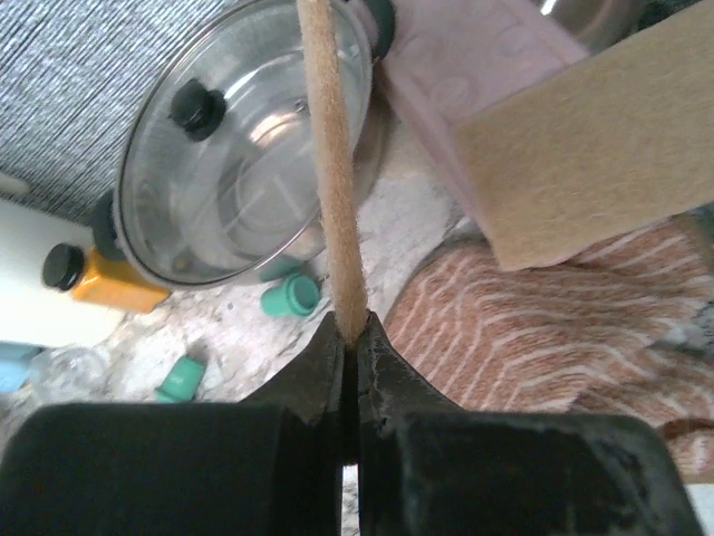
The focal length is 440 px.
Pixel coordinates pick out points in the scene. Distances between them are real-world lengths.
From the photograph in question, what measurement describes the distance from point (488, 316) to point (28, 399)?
57.7cm

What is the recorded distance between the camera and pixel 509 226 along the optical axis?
236 mm

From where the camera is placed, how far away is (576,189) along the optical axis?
22.3 cm

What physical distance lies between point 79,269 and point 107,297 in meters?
0.041

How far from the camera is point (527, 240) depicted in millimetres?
229

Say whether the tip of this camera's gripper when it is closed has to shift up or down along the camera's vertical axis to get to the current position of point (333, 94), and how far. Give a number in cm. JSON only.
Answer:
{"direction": "up", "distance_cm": 6.5}

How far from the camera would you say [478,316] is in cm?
25.5

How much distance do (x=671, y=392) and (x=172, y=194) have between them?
432mm

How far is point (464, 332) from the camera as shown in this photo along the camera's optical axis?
28.6 cm

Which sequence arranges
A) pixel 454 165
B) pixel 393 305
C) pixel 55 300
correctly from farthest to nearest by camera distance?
pixel 55 300, pixel 393 305, pixel 454 165

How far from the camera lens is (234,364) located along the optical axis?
39.6cm

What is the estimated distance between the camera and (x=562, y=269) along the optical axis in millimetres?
262

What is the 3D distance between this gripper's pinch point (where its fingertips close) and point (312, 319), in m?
0.223

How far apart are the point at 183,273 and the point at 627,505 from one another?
37.2 cm

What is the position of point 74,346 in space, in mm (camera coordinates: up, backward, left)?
(-81, -461, 303)

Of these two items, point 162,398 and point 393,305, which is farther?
point 162,398

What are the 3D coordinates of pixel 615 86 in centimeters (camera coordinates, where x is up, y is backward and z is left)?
(9.7, -22.8, -13.5)

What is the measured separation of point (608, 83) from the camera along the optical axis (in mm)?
231

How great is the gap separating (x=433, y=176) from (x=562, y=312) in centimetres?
15.9

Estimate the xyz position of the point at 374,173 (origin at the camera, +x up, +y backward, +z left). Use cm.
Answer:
(8.0, -36.1, -1.2)

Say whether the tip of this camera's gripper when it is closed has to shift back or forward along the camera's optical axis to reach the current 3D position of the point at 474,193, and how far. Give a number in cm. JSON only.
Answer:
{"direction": "forward", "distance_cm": 10.6}

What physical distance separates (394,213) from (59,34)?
336 mm

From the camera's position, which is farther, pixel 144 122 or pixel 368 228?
pixel 144 122

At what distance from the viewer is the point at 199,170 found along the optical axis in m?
0.452

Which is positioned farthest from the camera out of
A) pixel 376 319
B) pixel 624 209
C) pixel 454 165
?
pixel 454 165

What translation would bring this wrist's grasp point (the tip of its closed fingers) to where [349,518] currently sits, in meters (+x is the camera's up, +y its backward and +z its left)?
(-0.042, 0.043, -0.003)

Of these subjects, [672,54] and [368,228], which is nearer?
[672,54]
